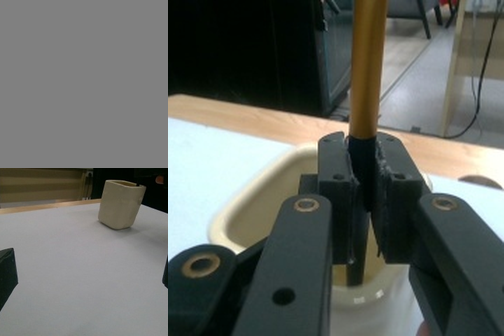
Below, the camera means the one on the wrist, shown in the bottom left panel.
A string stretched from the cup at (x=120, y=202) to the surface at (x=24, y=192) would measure 1.5m.
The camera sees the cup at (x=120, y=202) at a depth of 0.4m.
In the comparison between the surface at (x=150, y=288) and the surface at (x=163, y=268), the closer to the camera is the surface at (x=150, y=288).
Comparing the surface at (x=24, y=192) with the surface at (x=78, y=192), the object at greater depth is the surface at (x=78, y=192).
